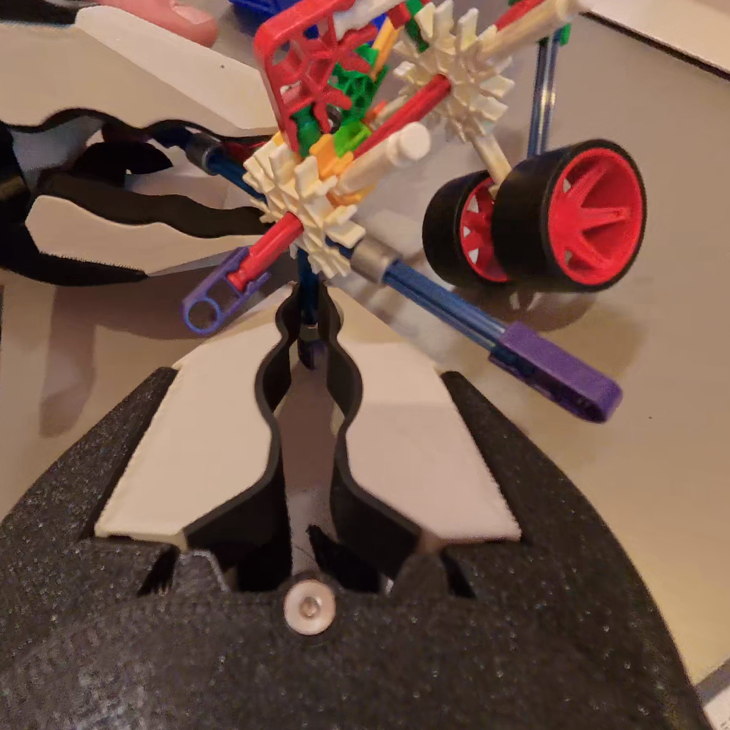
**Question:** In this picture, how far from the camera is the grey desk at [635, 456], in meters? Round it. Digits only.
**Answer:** 0.15

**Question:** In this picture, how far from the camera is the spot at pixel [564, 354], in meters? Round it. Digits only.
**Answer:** 0.10

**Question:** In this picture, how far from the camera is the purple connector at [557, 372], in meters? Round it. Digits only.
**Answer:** 0.10

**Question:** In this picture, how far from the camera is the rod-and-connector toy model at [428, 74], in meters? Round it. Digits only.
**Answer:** 0.10

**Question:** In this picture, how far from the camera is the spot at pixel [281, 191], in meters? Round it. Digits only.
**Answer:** 0.10

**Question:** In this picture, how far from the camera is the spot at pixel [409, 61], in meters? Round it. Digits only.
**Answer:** 0.12

